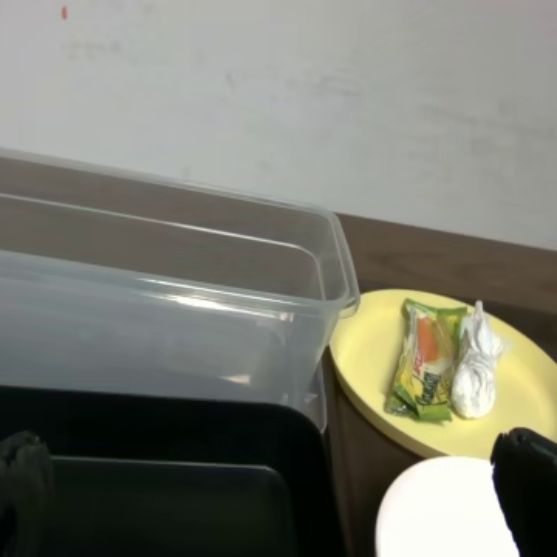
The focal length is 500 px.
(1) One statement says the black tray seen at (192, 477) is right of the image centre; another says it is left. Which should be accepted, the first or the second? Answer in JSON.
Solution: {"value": "the second"}
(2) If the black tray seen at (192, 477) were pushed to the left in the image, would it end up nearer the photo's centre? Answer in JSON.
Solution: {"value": "no"}
